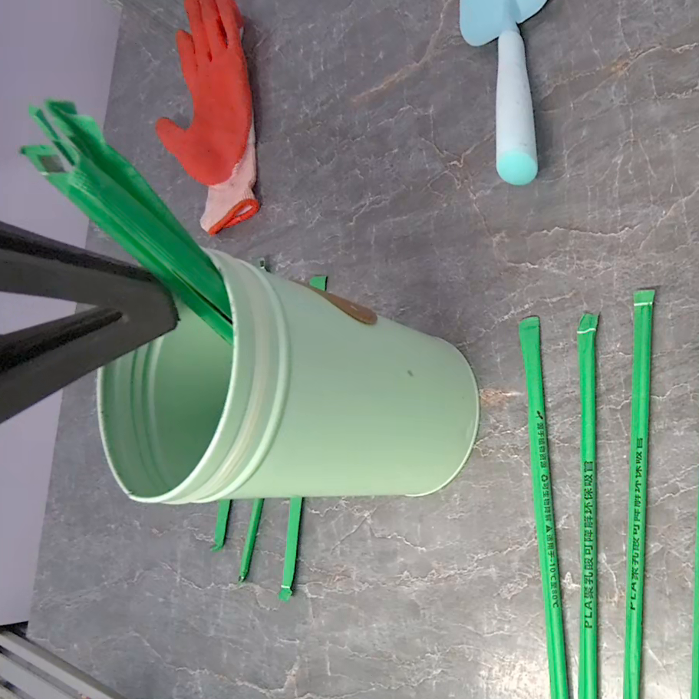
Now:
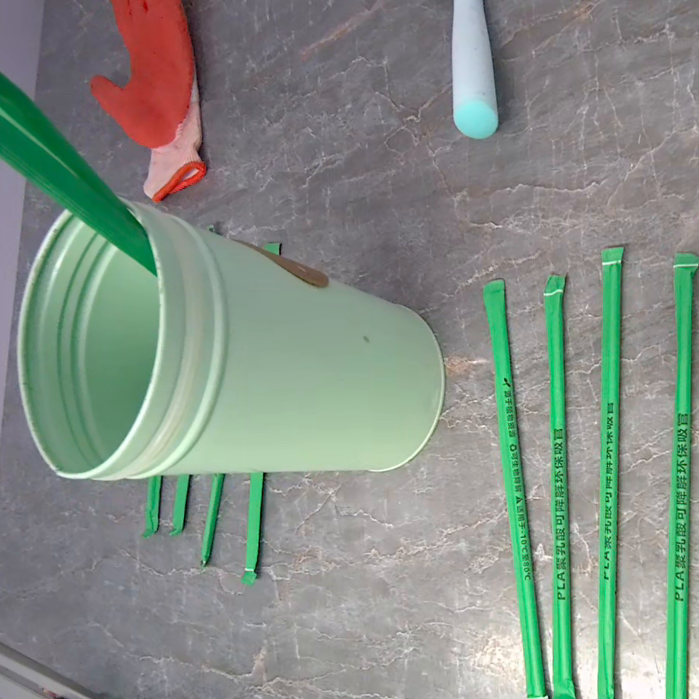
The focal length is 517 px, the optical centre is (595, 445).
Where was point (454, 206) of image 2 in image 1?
[493, 246]
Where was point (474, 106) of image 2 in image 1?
[515, 156]
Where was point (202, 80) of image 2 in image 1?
[259, 124]
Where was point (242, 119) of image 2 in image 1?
[294, 160]
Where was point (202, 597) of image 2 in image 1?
[238, 611]
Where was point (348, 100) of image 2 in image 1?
[395, 145]
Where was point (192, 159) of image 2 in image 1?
[247, 197]
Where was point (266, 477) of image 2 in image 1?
[305, 499]
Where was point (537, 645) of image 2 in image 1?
[563, 672]
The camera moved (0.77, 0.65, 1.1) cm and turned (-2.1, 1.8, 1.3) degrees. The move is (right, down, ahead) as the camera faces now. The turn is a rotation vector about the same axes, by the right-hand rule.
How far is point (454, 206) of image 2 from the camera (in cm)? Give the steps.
Match in image 1: (493, 246)
Lens distortion: small, but non-square pixels can throw off triangulation
Estimated depth ≈ 33.2 cm
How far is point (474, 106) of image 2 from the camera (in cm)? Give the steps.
Match in image 1: (515, 156)
Lens distortion: small, but non-square pixels can throw off triangulation
Estimated depth ≈ 29.5 cm
